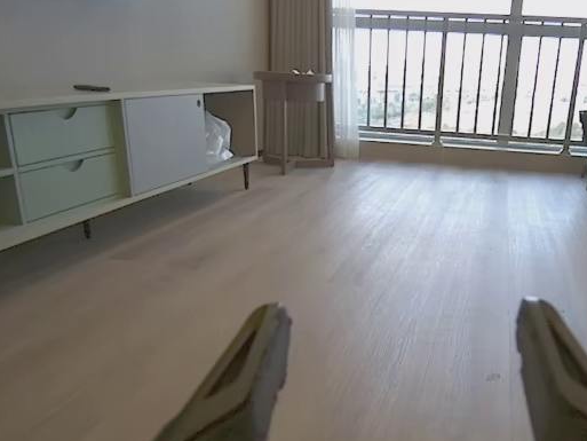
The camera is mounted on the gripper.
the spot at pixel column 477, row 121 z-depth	3.61 m
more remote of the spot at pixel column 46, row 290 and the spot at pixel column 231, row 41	the spot at pixel column 231, row 41
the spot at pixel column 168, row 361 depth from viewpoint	1.27 m
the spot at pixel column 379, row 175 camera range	3.12 m
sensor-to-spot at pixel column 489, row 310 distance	1.45 m
